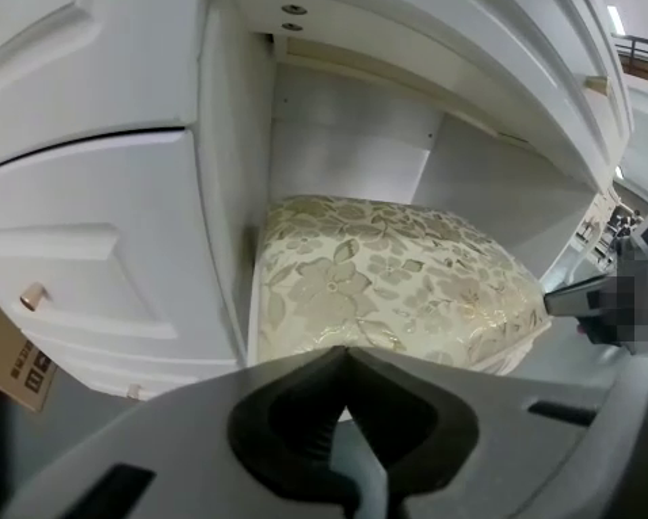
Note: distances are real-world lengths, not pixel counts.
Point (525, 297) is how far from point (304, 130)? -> 0.671 metres
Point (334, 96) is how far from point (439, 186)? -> 0.469 metres
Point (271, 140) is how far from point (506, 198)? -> 0.701 metres
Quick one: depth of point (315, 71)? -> 0.455 metres
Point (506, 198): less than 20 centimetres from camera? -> Nope
